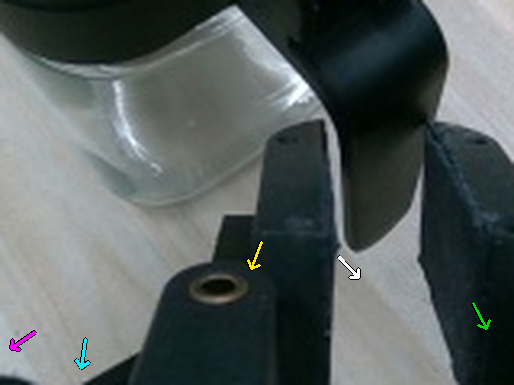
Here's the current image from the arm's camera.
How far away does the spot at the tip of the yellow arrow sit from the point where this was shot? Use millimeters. 75 millimeters
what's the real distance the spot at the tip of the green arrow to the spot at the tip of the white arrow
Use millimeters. 79 millimeters
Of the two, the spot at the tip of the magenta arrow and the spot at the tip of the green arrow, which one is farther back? the spot at the tip of the magenta arrow
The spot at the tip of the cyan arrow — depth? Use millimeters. 149 millimeters
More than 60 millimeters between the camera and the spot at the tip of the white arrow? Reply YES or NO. YES
